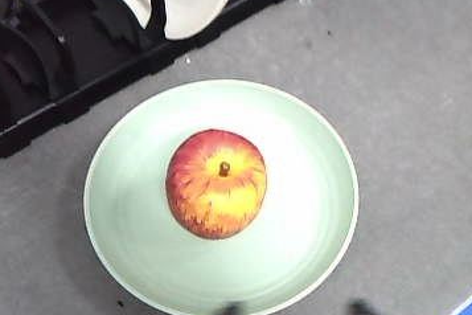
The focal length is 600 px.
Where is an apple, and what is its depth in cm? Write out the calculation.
Position in the image: (216, 179)
Edges: (216, 130), (216, 238)
Apparent size = 238 - 130 = 108 px
Real size ≈ 7.5 cm
Distance from the camera = focal length × real size / apparent size = 600 × 7.5 / 108 = 41.7 cm
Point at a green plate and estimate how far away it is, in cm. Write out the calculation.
Position in the image: (263, 268)
Edges: (85, 200), (357, 200)
Apparent size = 357 - 85 = 272 px
Real size ≈ 19.8 cm
Distance from the camera = focal length × real size / apparent size = 600 × 19.8 / 272 = 43.7 cm
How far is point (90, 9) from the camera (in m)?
0.53
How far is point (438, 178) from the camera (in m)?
0.49
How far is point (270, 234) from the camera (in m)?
0.45
